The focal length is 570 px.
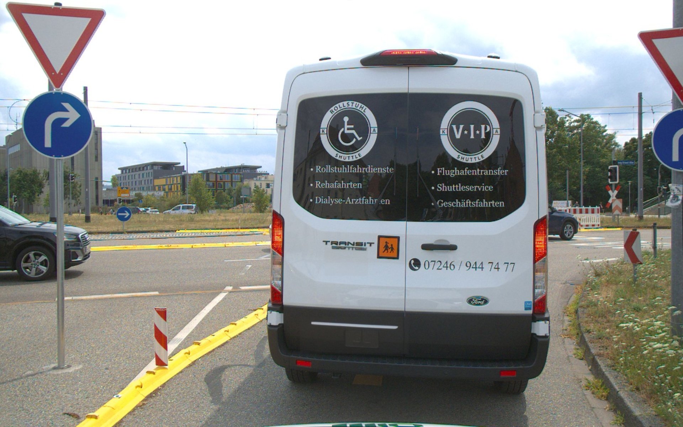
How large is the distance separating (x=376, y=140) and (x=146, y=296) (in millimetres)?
6828

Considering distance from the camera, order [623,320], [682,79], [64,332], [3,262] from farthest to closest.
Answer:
[3,262], [64,332], [623,320], [682,79]

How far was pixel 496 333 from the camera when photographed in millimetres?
3668

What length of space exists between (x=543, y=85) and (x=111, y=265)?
39.4ft

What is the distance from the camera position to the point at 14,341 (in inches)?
247

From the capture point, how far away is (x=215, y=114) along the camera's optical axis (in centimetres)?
3730

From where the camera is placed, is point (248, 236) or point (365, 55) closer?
point (365, 55)

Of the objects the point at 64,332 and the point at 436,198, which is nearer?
the point at 436,198

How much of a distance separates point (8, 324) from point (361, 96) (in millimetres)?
5939

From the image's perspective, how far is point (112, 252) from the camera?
16449mm

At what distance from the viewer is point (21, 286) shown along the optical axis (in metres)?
10.5

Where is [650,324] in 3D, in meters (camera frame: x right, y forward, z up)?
(3.24, 6.14, -1.17)

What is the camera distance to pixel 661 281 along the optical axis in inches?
374

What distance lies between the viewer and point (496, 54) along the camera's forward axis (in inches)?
155

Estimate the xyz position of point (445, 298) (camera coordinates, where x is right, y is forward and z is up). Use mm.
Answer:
(648, 3772, -555)

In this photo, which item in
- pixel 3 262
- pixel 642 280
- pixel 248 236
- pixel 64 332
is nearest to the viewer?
pixel 64 332

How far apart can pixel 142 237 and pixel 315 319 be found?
1919 centimetres

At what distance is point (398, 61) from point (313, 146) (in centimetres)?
80

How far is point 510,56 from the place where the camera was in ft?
12.7

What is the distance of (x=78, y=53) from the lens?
5291 millimetres

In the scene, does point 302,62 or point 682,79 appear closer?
point 302,62

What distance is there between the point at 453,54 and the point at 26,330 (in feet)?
19.6

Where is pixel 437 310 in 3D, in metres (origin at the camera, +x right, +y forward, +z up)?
(0.59, 3.78, -0.63)
